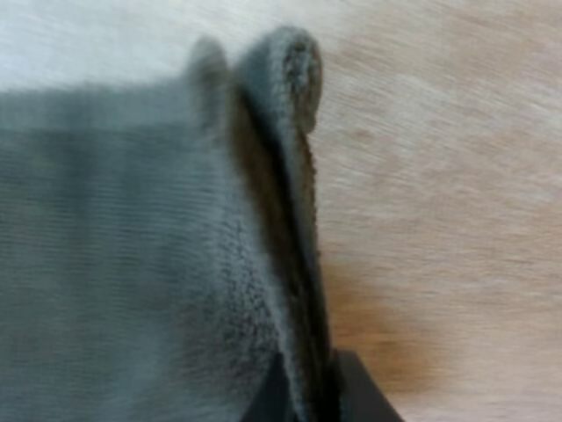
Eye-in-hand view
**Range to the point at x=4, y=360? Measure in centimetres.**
Its depth is about 17.4 centimetres.

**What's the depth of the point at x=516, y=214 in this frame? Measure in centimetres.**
I'd estimate 22.0 centimetres.

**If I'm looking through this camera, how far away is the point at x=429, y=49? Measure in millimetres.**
Roughly 214 millimetres from the viewpoint.

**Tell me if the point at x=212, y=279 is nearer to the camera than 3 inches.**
no

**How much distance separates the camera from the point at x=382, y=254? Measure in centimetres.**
It's about 22.2 centimetres away.

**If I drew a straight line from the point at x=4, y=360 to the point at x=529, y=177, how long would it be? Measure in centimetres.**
My estimate is 20.5 centimetres.

